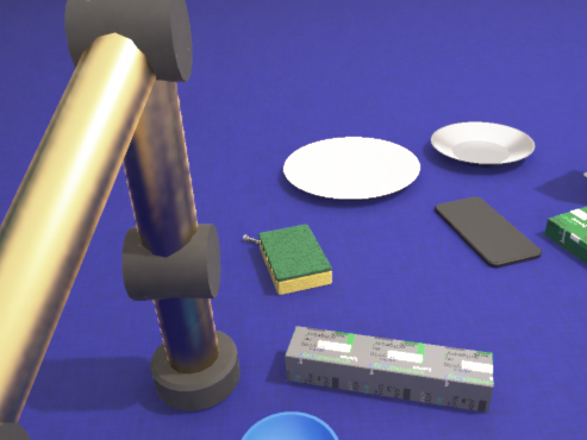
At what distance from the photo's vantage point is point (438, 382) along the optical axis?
52.1 centimetres

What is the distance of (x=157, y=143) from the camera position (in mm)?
430

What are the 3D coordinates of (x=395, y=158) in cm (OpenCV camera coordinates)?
(17.0, -10.1, 95.7)

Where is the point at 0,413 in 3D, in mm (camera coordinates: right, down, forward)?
(-151, 100, 298)

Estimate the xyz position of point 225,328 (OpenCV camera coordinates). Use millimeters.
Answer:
(-76, 122, 644)

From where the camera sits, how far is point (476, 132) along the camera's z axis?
1.03 m

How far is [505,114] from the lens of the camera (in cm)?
111.7

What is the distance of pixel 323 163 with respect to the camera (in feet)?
3.19

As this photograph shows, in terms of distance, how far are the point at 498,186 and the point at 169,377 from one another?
58.6 cm

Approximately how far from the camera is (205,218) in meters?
0.85

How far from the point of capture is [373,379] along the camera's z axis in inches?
21.32

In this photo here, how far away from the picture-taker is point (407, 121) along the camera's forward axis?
3.650ft

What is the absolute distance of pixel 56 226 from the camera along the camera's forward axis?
1.091 ft
